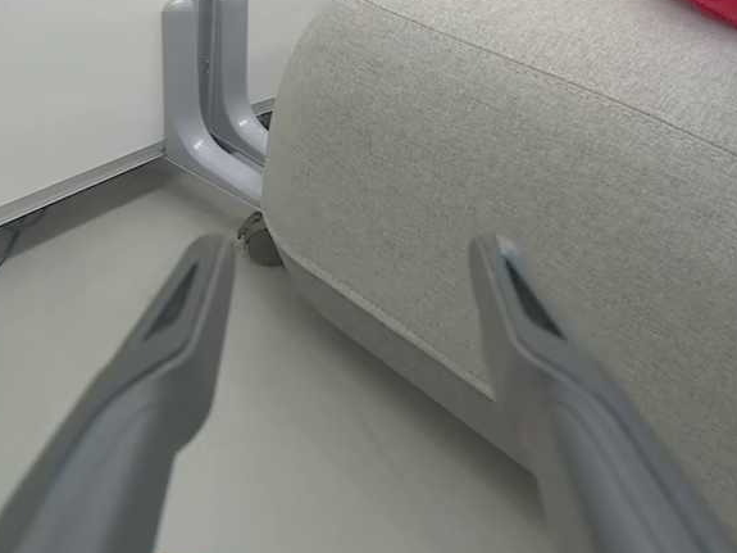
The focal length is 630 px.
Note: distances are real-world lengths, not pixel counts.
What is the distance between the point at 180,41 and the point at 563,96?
0.444 metres

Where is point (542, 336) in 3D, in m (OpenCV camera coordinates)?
(0.022, 0.008, 0.080)

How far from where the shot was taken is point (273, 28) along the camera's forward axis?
74.1 centimetres

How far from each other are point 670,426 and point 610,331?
0.062 metres

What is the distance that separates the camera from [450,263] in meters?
0.414

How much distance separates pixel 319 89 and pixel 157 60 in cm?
27.6

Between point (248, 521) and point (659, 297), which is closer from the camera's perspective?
point (659, 297)

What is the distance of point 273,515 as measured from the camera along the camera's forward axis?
492 mm

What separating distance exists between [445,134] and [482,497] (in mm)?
308

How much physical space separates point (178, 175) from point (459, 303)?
0.497 metres

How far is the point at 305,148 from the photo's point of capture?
0.465 meters

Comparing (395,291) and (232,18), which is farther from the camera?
(232,18)

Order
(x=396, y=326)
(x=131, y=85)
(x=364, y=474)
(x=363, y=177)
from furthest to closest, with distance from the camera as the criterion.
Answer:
(x=131, y=85), (x=364, y=474), (x=396, y=326), (x=363, y=177)

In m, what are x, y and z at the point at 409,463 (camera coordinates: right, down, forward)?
(0.034, 0.155, 0.541)

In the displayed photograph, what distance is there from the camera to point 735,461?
342mm

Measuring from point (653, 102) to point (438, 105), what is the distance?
0.122m

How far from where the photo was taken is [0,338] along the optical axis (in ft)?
1.853

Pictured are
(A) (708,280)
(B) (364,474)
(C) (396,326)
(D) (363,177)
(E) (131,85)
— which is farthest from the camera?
(E) (131,85)

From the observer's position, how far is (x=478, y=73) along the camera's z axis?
0.367 metres

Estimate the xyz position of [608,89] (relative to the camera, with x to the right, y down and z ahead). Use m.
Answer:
(0.133, -0.103, 0.336)

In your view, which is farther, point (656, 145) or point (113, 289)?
point (113, 289)

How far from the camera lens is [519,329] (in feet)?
0.270

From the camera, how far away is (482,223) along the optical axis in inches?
15.13
